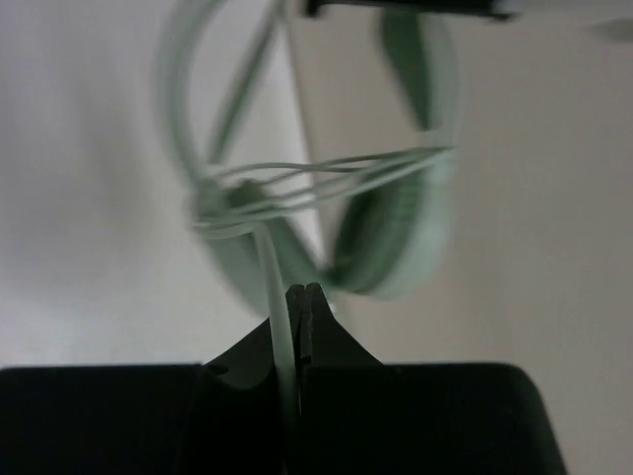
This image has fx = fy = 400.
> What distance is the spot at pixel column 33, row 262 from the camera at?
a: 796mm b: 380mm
b
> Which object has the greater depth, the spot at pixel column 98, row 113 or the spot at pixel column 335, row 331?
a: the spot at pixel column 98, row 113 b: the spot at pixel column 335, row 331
a
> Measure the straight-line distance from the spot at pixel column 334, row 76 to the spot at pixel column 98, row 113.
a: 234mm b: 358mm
b
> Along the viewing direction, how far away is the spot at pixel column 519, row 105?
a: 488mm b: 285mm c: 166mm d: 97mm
a
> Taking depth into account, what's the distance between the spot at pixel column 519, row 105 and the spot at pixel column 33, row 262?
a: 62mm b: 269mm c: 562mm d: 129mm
c
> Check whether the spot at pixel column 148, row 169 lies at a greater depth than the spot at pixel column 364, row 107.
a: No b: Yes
a
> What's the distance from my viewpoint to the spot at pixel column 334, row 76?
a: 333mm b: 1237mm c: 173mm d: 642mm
d
